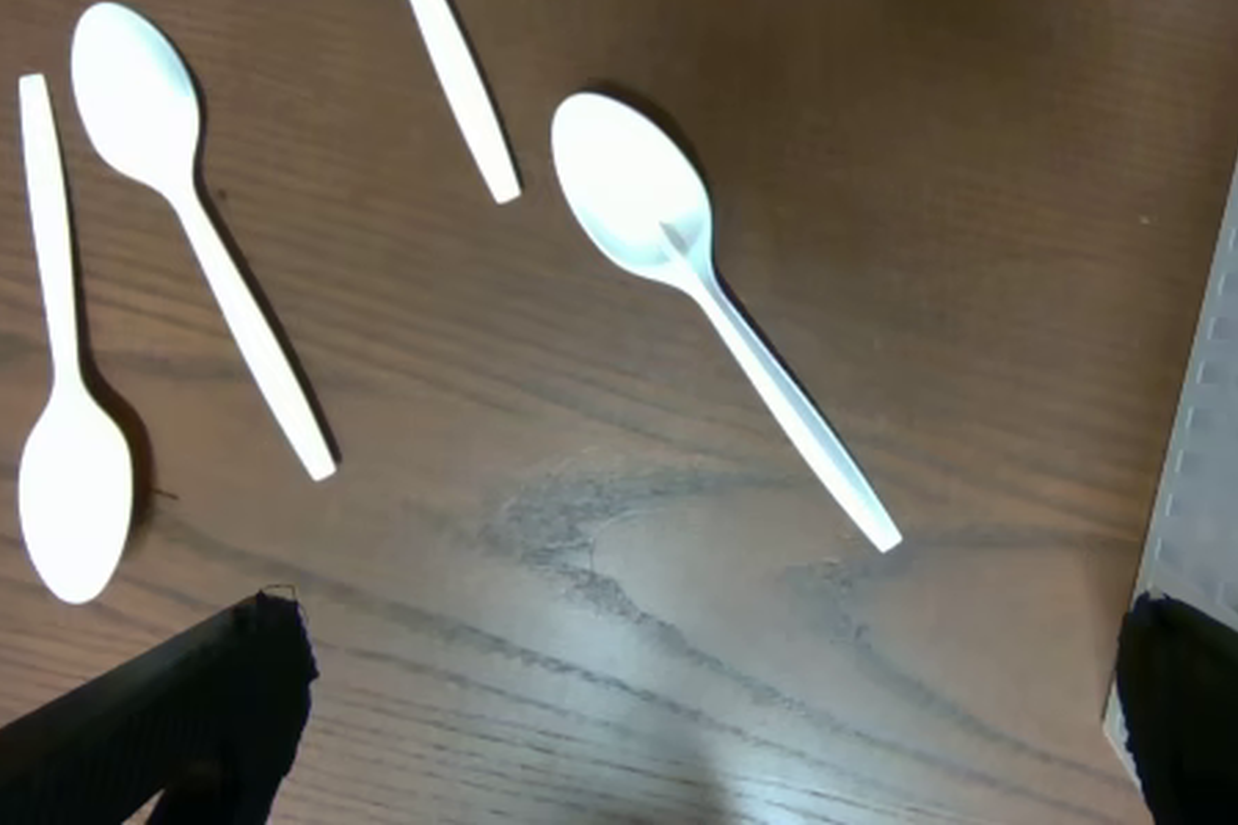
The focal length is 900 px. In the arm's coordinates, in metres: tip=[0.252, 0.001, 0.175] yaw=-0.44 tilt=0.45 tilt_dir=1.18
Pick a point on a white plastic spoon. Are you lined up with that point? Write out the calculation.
White plastic spoon: at (75, 470)
Spot straight below the gripper: (716, 430)
Offset right in the picture: about -0.203 m
Offset up in the picture: about -0.015 m
Picture right, in the arm's axes = (cos(yaw), sin(yaw)) = (cos(-0.44), sin(-0.44)) = (0.905, -0.426)
Picture up, in the arm's axes = (-sin(yaw), cos(yaw)) = (0.426, 0.905)
Move = offset right * picture right + offset up * picture up = -0.203 * (0.905, -0.426) + (-0.015) * (0.426, 0.905) = (-0.190, 0.073) m
Target = tip + move = (0.252, 0.001) + (-0.190, 0.073) = (0.062, 0.074) m
Distance to move = sqrt((-0.190)^2 + 0.073^2) = 0.204 m
Lined up (within 0.02 m)? 0.204 >= 0.02, so no
